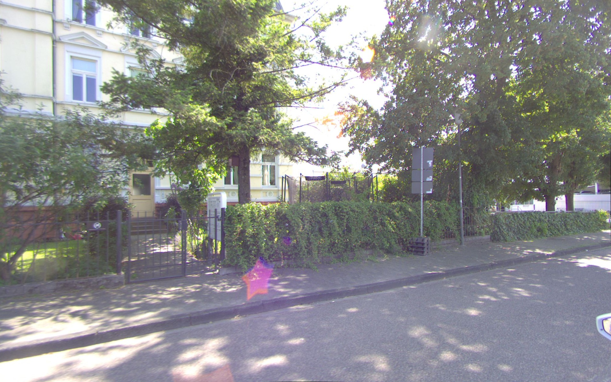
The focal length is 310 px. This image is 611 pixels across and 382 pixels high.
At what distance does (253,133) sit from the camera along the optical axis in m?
6.80

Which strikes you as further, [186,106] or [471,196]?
[471,196]

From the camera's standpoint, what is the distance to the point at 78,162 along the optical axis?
194 inches

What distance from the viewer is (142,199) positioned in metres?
16.3

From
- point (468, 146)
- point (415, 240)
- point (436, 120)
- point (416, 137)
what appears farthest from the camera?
point (468, 146)

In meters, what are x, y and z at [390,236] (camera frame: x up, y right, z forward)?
(-1.17, 2.35, 8.90)

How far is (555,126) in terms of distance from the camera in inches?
403

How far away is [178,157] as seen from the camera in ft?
34.3

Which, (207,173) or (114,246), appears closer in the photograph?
(114,246)

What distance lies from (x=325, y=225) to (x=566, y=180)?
14041 millimetres

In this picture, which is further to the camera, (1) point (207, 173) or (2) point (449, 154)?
(1) point (207, 173)

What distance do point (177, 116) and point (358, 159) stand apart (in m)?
10.6

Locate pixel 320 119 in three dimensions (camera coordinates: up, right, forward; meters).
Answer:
(1.82, 0.33, 8.04)

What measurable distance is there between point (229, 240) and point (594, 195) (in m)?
69.8

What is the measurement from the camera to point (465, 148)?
1247 centimetres

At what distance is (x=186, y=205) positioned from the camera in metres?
9.54

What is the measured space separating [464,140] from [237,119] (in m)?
7.68

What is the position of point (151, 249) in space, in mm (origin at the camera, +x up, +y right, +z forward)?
(-1795, -5188, 10428)

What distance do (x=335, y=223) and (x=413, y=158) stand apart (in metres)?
3.35

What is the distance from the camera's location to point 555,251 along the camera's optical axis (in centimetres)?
960

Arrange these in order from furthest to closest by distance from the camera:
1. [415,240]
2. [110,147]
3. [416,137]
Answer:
1. [416,137]
2. [415,240]
3. [110,147]

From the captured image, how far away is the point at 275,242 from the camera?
691cm

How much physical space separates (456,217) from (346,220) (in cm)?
497
